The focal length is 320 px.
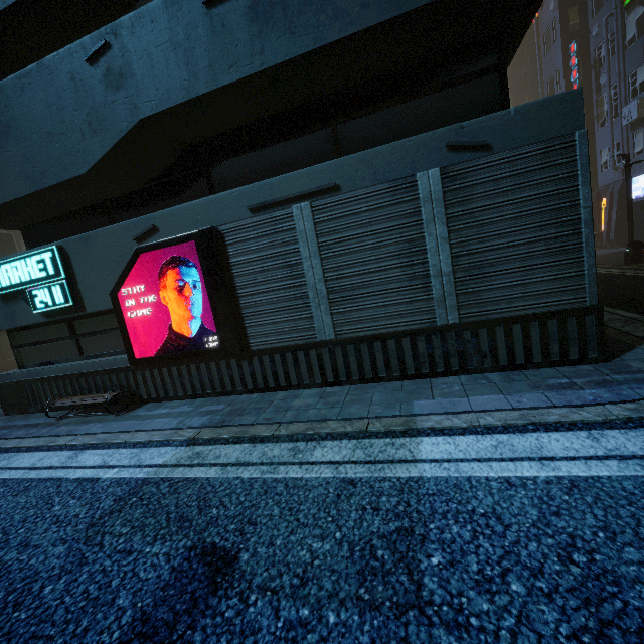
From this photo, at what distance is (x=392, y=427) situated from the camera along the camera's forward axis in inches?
150

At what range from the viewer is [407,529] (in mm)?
2365

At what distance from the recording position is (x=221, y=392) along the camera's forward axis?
603cm

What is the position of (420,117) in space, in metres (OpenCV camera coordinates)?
(1.70, -3.54, 5.57)

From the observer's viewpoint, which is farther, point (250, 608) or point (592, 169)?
point (592, 169)

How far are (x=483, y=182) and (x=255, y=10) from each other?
4.11 m

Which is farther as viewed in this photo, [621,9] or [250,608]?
[621,9]

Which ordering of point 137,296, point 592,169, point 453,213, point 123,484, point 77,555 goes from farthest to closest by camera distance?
point 592,169, point 137,296, point 453,213, point 123,484, point 77,555

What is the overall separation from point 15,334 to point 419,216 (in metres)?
9.43

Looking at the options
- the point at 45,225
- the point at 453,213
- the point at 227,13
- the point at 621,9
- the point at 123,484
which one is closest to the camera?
the point at 123,484

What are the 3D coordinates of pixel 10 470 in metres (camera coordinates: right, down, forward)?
(-4.56, 2.17, 4.71)

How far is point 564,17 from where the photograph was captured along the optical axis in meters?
20.5

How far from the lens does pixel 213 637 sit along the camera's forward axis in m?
1.88

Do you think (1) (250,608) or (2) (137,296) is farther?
(2) (137,296)

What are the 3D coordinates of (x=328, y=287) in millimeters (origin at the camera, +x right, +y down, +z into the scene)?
(104, -552, 5121)

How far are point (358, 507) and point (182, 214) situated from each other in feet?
17.2

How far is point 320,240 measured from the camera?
5012 mm

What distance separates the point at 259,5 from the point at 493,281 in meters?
5.18

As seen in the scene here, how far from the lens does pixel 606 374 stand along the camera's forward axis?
4.02 meters

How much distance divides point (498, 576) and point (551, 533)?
1.69 feet

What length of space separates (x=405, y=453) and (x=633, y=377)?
2973 millimetres

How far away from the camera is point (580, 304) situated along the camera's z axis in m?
4.29

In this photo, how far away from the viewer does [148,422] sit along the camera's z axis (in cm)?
546
